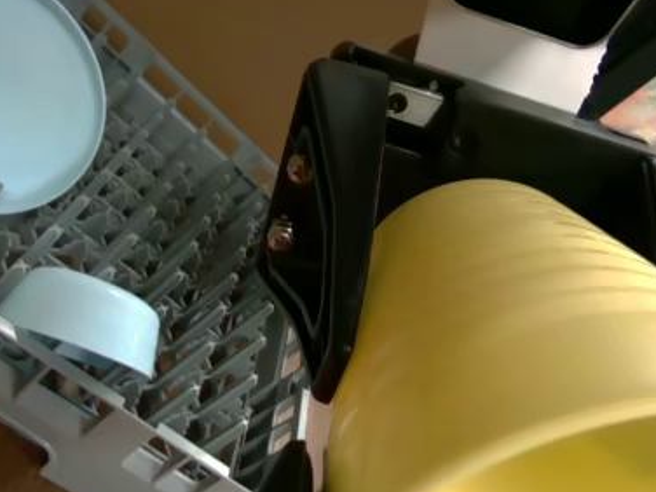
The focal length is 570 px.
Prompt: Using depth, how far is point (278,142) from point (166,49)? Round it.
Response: about 18 cm

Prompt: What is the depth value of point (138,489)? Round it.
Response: about 41 cm

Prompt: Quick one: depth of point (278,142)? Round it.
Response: about 79 cm

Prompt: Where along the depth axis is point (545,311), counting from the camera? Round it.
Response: about 7 cm

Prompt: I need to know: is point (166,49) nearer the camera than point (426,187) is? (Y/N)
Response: N

